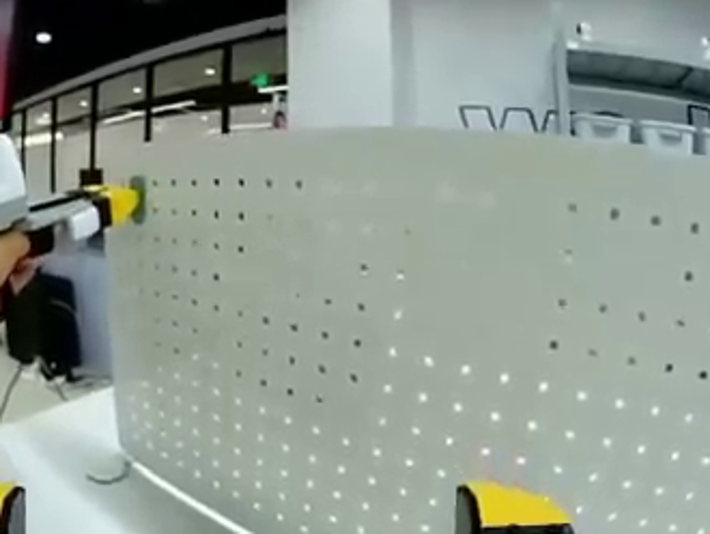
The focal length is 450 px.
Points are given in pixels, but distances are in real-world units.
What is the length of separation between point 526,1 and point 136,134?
394.4 cm

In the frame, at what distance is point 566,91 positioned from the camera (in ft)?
5.690

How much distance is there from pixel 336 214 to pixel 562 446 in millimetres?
209

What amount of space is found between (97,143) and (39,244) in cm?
519.4

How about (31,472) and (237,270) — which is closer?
(237,270)

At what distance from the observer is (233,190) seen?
1.091 feet

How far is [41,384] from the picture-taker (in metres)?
2.034

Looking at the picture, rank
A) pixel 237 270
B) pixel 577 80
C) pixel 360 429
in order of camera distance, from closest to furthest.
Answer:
pixel 360 429 < pixel 237 270 < pixel 577 80

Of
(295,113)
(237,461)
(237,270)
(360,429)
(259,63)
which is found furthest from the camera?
(259,63)

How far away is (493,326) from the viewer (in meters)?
0.261

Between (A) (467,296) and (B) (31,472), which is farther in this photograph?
(B) (31,472)

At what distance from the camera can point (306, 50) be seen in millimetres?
2637

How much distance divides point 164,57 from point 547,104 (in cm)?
369.2

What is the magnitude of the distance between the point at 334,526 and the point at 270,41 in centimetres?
390.7

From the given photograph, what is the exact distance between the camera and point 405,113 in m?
2.637

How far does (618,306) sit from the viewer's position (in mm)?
226

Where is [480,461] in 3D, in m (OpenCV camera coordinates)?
(0.088, 0.124, 0.272)

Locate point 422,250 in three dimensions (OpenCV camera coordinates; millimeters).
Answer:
(42, -10, 275)

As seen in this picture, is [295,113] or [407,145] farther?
[295,113]

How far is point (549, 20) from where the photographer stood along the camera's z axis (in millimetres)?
2241

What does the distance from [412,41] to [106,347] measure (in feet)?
8.489

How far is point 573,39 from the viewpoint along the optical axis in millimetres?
1704

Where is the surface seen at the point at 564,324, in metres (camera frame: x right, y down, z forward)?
(0.123, 0.031, 0.241)
